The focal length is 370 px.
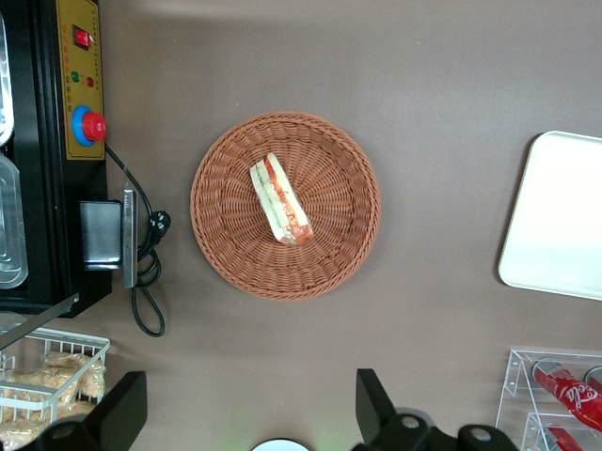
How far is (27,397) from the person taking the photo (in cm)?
52.0

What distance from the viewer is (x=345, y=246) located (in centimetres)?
59.4

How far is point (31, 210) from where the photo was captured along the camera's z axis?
46.8 cm

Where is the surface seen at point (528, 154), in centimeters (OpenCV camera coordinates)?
(36.7, -12.4, 59.2)

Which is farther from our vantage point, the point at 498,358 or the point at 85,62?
the point at 498,358

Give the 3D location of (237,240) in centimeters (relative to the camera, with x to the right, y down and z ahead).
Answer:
(-11.0, 1.6, 60.6)

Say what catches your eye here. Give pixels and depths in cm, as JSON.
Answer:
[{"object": "basket", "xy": [226, 229], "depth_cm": 60.2}]

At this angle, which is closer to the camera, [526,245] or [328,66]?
[328,66]

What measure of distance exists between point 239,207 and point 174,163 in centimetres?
12.9

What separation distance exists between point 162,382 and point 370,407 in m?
0.657

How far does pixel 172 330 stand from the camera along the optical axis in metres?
0.652

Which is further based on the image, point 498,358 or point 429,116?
point 498,358

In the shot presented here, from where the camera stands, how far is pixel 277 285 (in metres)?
0.593

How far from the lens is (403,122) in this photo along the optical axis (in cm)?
58.5

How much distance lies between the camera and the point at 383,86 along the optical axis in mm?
575

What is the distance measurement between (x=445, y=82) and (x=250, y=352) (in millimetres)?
564

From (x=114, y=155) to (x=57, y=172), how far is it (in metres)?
0.125

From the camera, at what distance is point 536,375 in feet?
2.128
